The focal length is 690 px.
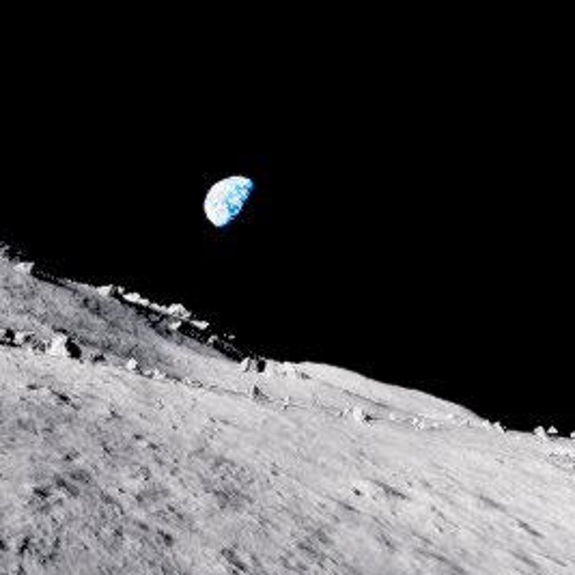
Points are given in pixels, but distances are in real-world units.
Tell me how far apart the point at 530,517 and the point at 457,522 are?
2950 millimetres

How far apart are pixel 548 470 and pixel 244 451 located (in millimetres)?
11629

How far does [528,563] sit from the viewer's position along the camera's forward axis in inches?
600

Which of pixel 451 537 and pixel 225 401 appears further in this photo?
pixel 225 401

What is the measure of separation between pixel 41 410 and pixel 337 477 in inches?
319

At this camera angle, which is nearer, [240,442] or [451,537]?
[451,537]

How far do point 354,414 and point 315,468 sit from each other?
1206 cm

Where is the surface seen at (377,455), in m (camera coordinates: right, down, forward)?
(3.07, 5.58, 23.64)

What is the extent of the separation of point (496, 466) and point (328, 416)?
860 centimetres

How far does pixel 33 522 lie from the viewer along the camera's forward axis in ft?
32.8

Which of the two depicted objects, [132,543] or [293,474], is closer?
[132,543]

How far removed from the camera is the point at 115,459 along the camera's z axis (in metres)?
15.3

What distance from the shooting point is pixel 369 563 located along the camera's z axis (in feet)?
41.8

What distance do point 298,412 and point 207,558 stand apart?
20446 millimetres

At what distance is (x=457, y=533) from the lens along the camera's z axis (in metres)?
16.4

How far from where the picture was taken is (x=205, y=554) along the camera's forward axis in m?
10.8

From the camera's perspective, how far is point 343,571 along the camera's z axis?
11821 mm

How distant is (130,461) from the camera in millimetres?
15477

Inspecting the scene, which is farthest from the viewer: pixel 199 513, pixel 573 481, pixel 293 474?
pixel 573 481

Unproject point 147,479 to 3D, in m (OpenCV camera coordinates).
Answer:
(-2.80, 3.83, 14.40)

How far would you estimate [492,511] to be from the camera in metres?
19.0

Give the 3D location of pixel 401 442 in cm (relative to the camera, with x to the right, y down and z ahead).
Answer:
(436, 581, 2656)

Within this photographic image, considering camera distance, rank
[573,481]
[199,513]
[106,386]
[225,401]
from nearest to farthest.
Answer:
1. [199,513]
2. [573,481]
3. [106,386]
4. [225,401]
